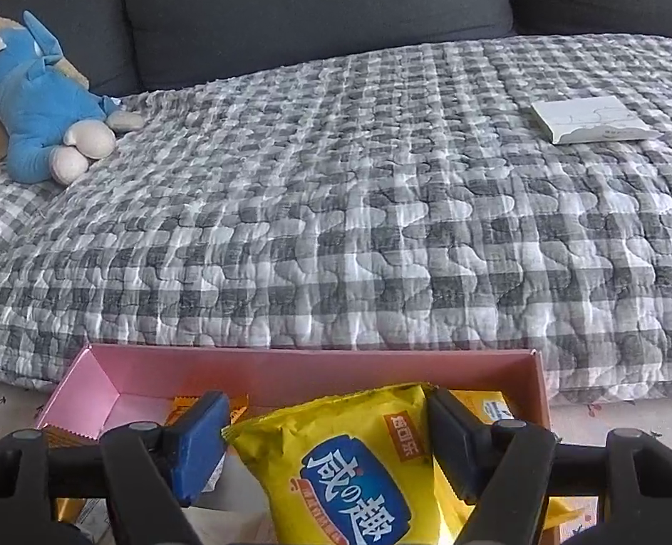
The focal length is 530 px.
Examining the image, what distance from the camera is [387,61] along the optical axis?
0.60 meters

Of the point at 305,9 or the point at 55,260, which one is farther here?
the point at 305,9

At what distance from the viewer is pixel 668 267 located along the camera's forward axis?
0.806ft

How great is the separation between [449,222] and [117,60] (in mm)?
677

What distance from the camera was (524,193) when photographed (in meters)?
0.29

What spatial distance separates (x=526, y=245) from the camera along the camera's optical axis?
27.1 cm

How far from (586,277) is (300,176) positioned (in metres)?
0.21

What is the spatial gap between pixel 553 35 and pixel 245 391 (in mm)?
588

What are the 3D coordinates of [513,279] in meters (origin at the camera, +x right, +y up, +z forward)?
(0.092, -0.004, 0.266)

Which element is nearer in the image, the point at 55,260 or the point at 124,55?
the point at 55,260

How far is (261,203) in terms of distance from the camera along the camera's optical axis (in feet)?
1.18

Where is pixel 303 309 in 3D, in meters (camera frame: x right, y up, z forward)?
(-0.018, -0.021, 0.294)

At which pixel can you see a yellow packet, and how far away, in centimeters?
[360,478], 11.6 centimeters

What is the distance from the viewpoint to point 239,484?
9.86 inches

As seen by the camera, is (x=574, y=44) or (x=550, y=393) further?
(x=574, y=44)

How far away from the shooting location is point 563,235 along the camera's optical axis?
26.8cm

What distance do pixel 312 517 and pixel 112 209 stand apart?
366 millimetres

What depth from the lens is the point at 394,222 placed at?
0.30 m
